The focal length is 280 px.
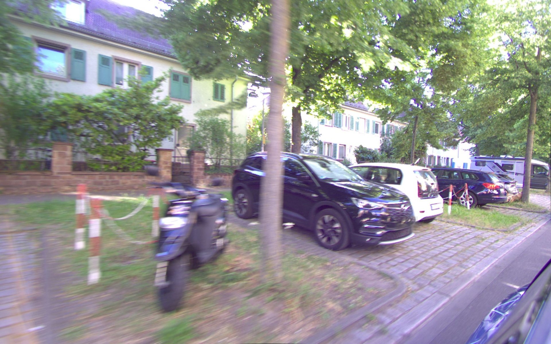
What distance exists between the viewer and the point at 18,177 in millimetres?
8690

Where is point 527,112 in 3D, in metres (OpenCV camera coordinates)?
(11.61, -2.48, 12.96)

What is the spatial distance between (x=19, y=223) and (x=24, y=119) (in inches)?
212

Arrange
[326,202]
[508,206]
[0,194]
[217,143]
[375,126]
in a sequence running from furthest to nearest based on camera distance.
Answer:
[375,126], [217,143], [508,206], [0,194], [326,202]

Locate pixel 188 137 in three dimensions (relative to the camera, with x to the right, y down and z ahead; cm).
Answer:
(-389, -142, 1327)

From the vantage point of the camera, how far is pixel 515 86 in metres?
11.7

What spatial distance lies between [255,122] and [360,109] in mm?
12343

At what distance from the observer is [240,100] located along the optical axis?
165 inches

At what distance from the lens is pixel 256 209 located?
6.47m

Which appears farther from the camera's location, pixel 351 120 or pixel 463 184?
pixel 351 120

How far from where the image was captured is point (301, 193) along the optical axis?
532 cm

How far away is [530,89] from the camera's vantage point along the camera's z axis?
491 inches

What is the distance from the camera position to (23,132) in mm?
9169

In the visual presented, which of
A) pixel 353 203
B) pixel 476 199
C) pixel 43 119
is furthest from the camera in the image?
pixel 476 199

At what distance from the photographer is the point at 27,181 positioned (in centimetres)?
885

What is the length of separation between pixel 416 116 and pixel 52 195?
19.6 m

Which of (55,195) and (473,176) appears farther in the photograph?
(473,176)

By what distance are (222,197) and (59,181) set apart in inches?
328

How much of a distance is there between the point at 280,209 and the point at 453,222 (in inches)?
196

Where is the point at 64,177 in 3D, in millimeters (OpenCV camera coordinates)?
(-6876, 272, 9464)

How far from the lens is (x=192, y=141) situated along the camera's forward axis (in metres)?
12.8

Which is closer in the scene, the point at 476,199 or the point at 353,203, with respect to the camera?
the point at 353,203

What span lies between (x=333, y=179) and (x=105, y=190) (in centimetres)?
830
